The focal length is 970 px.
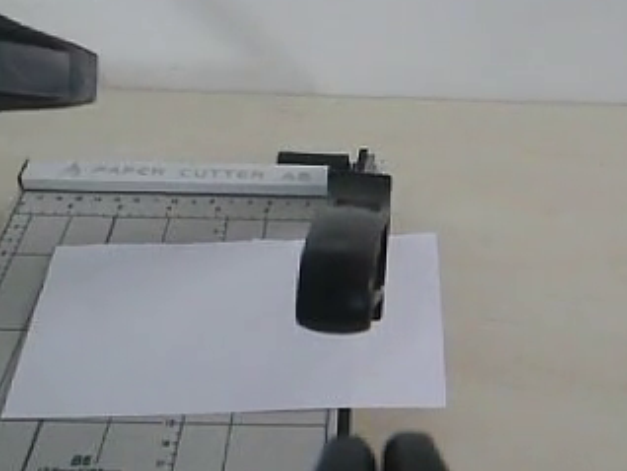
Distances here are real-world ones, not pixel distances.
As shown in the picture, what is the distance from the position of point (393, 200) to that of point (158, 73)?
0.202 m

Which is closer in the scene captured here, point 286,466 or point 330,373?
point 286,466

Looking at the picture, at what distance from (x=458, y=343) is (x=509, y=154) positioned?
0.560 ft

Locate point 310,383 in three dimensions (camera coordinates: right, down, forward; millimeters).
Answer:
(-1, 65, 424)

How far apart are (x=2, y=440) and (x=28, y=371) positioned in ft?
0.121

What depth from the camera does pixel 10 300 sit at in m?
0.472

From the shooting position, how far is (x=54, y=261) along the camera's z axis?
0.492 meters

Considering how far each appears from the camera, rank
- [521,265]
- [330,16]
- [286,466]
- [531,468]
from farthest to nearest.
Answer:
[330,16] → [521,265] → [531,468] → [286,466]

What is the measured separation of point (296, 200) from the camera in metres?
0.521

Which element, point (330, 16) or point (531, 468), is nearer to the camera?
point (531, 468)

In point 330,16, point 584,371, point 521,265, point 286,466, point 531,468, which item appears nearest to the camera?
point 286,466

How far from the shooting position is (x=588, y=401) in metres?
0.454

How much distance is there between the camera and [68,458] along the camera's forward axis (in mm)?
400

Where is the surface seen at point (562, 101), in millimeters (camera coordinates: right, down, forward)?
(169, -91, 651)

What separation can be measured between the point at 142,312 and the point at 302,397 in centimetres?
9.3

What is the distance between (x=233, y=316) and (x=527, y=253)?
7.04 inches

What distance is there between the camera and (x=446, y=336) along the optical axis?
1.603 ft

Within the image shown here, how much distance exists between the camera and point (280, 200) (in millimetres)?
522

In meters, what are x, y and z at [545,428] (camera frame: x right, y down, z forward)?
(0.107, 0.090, 0.443)

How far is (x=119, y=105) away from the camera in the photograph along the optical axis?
0.670 metres

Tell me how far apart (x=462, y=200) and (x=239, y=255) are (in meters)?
0.155

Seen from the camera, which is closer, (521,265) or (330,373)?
(330,373)

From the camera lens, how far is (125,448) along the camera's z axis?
402 millimetres
